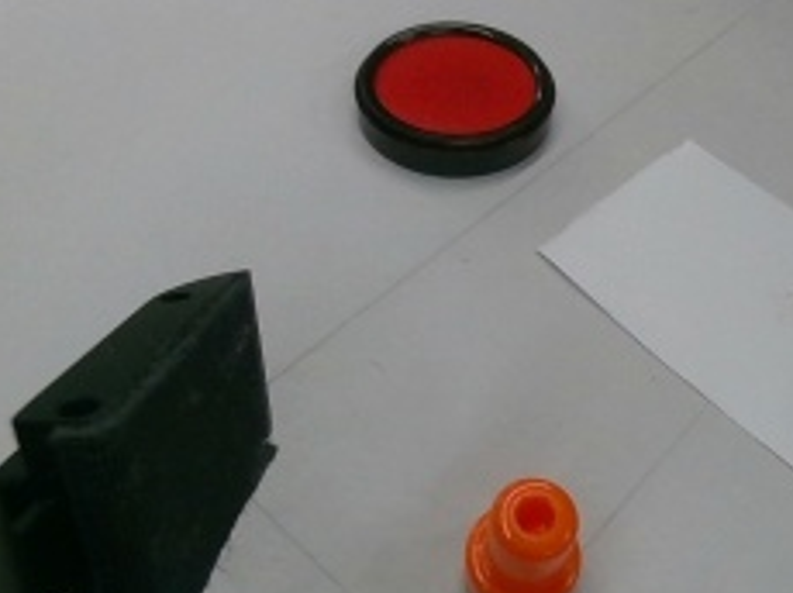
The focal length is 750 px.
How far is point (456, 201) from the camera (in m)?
0.238
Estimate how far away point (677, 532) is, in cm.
18.1
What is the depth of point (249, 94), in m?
0.261
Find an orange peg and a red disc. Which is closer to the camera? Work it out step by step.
Orange peg: pixel (522, 560), depth ≈ 14.5 cm
Red disc: pixel (453, 81), depth ≈ 25.3 cm
Comparison: 14.5 < 25.3
Answer: orange peg
